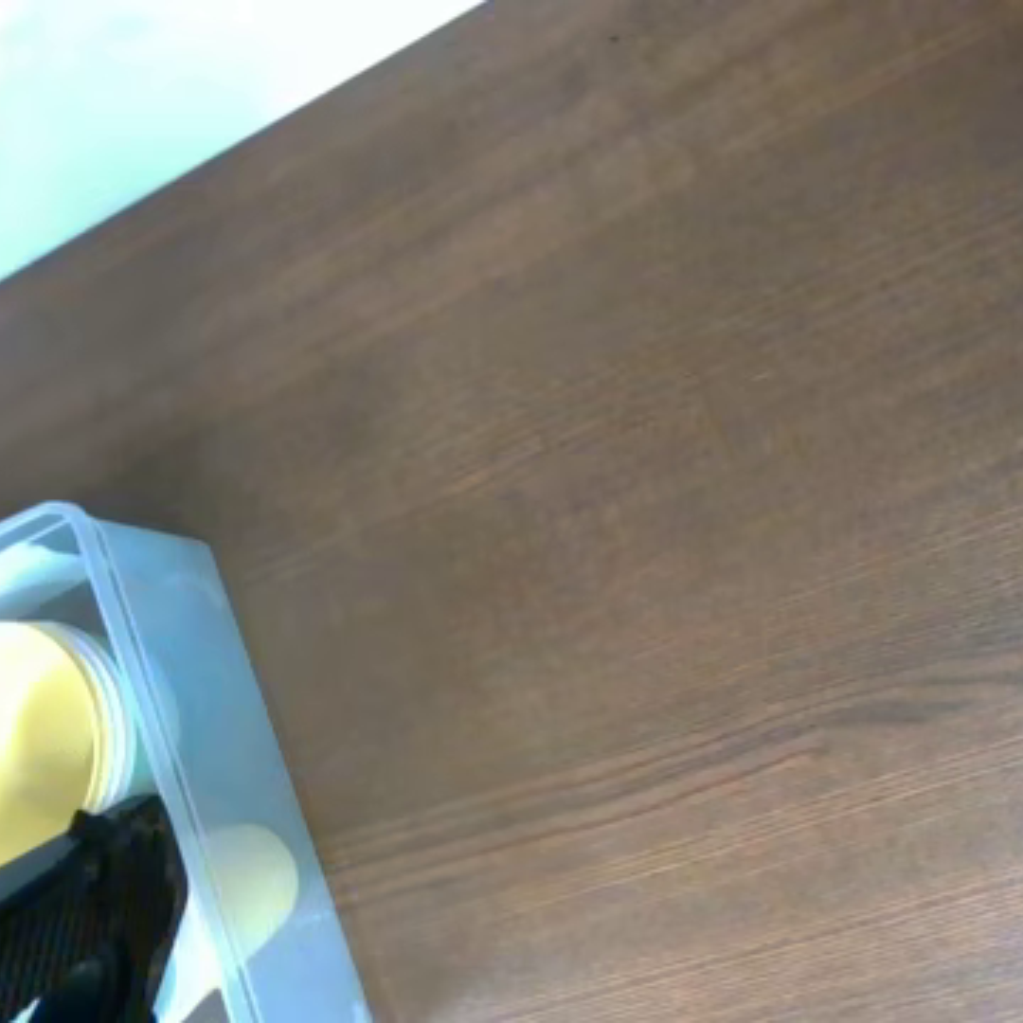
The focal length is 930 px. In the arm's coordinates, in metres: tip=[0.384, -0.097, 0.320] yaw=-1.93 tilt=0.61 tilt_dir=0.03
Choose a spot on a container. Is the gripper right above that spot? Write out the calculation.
Container: pixel (115, 581)
Where the gripper would land: (815, 677)
Offset right in the image ≈ -0.303 m
Offset up in the image ≈ 0.041 m
Image right, in the arm's axes = (cos(yaw), sin(yaw)) = (cos(-1.93), sin(-1.93)) = (-0.352, -0.936)
Image up, in the arm's axes = (-sin(yaw), cos(yaw)) = (0.936, -0.352)
Move = offset right * image right + offset up * image up = -0.303 * (-0.352, -0.936) + 0.041 * (0.936, -0.352) = (0.145, 0.269) m
Goal = tip + move = (0.384, -0.097) + (0.145, 0.269) = (0.529, 0.172) m
Distance to move = sqrt(0.145^2 + 0.269^2) = 0.306 m
Lined up (within 0.02 m)? 0.306 >= 0.02, so no
